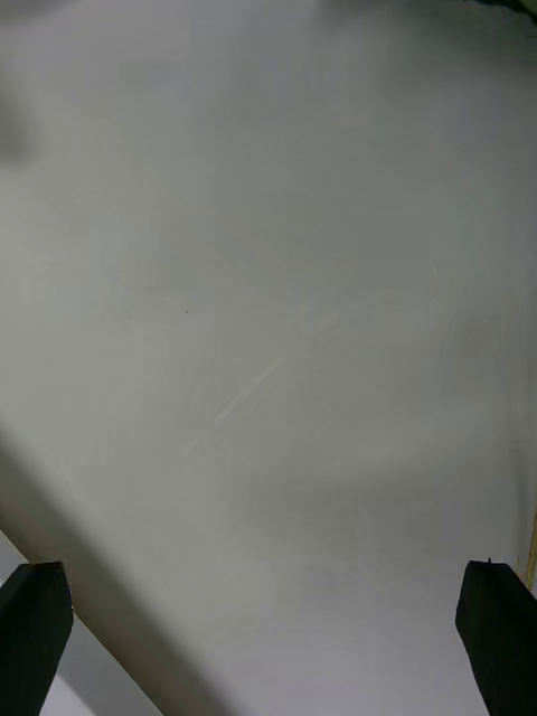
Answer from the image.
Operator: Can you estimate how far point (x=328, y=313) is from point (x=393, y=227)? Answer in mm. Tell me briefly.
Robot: That's roughly 35mm.
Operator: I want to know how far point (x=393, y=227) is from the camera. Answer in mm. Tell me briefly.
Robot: It's 143mm away.
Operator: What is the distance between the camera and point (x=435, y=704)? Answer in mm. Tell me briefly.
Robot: Roughly 197mm from the viewpoint.
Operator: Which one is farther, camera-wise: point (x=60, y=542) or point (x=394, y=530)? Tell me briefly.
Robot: It's point (x=60, y=542).
